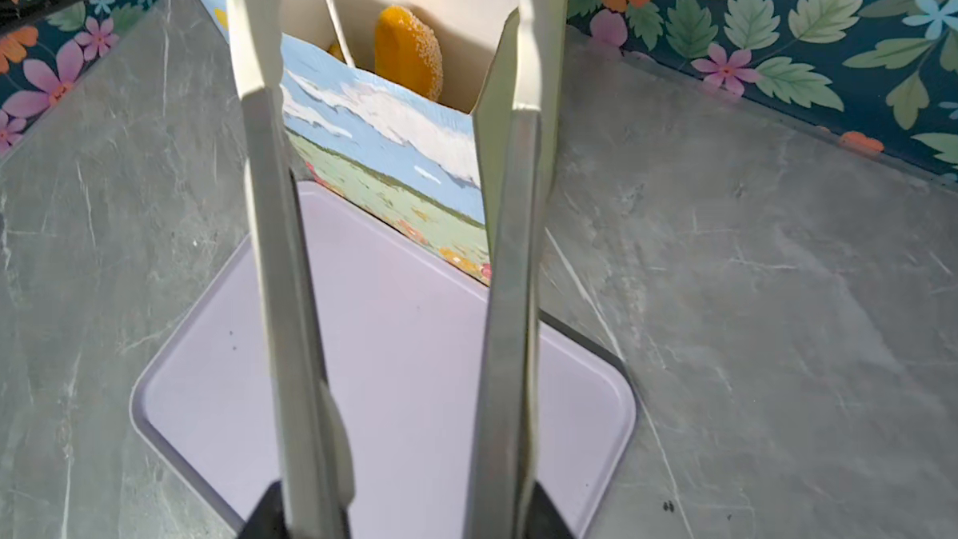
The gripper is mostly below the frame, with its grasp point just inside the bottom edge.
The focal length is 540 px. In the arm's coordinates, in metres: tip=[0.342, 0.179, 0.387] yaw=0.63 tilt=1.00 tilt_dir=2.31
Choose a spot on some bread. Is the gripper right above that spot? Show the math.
Bread: at (408, 48)
Spot straight below the gripper: (478, 524)
Gap right in the picture ≈ -0.023 m
Gap up in the picture ≈ 0.296 m
Picture right, in the arm's axes = (cos(yaw), sin(yaw)) = (cos(0.63), sin(0.63)) = (0.808, 0.589)
Picture up, in the arm's axes = (-sin(yaw), cos(yaw)) = (-0.589, 0.808)
Move = gap right × picture right + gap up × picture up = -0.023 × (0.808, 0.589) + 0.296 × (-0.589, 0.808) = (-0.193, 0.226) m
Goal = tip + move = (0.342, 0.179) + (-0.193, 0.226) = (0.149, 0.405) m
Distance to move = √((-0.193)² + 0.226²) = 0.297 m
Lined up (within 0.02 m)? 0.297 ≥ 0.02, so no
